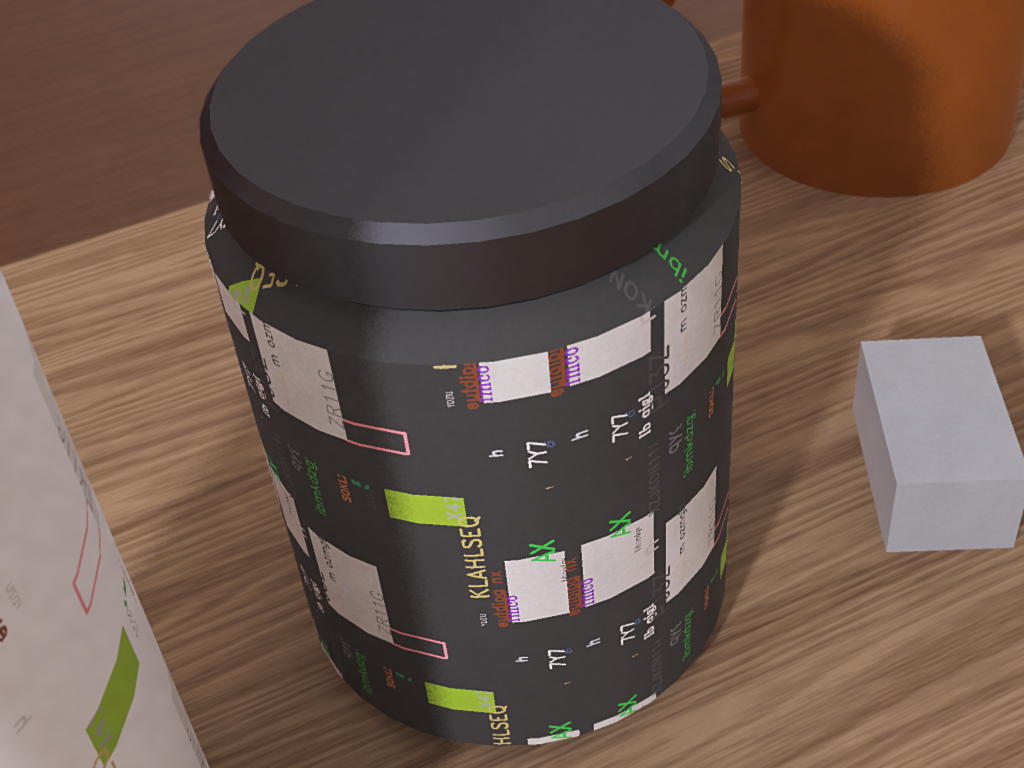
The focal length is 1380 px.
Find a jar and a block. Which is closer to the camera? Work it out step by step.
Jar: at (487, 344), depth ~ 18.9 cm
Block: at (938, 445), depth ~ 27.9 cm
Compare the depths: 18.9 < 27.9
Closer: jar
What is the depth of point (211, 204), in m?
0.221
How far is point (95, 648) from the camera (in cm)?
15.2
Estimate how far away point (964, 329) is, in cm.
33.5
